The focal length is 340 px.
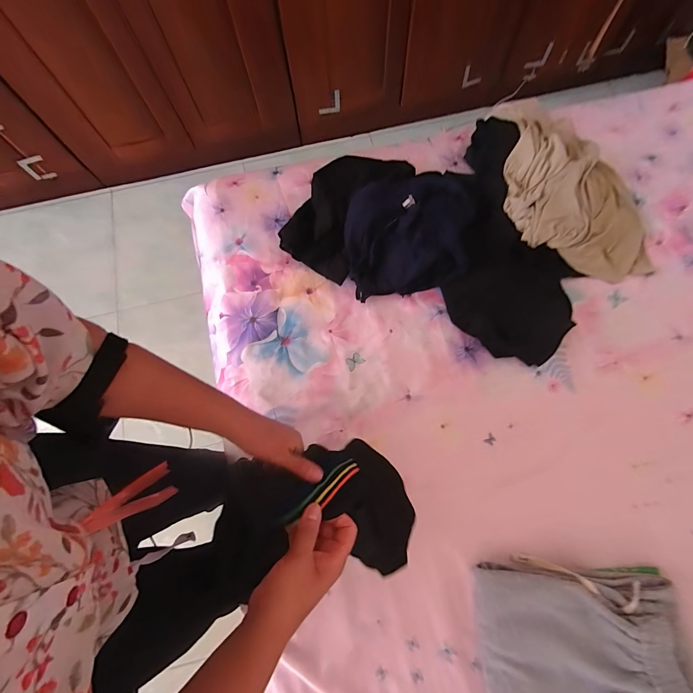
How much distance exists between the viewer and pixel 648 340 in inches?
28.16

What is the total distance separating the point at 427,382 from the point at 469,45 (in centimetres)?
152.7

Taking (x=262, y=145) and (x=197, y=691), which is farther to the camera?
(x=262, y=145)

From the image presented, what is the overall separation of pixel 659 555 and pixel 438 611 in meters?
0.41

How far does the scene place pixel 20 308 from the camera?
0.816 ft

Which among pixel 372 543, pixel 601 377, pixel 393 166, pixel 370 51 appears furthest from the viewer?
pixel 370 51

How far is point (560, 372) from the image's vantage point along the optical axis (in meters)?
0.71

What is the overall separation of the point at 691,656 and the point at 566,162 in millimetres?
973

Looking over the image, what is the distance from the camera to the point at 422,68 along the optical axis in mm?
1436

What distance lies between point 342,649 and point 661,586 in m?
0.55

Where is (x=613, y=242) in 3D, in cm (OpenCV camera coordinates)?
(60.2, -23.4, 75.9)

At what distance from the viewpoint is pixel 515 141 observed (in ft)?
2.61

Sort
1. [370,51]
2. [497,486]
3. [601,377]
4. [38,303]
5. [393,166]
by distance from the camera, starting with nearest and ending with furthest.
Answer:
1. [38,303]
2. [497,486]
3. [601,377]
4. [393,166]
5. [370,51]

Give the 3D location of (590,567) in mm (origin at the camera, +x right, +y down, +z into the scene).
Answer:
(437, 395, 603)

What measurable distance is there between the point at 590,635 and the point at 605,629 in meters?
0.03

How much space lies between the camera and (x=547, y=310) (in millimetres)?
706

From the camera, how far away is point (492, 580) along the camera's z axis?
57.0 centimetres

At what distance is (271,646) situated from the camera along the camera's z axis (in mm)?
286

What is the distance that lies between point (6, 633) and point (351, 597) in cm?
53.9

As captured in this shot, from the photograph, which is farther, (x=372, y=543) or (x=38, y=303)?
(x=372, y=543)

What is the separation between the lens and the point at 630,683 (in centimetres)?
50.9

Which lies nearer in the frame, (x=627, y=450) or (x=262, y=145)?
(x=627, y=450)

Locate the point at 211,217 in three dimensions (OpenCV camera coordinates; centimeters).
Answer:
(-32.1, -30.8, 80.4)
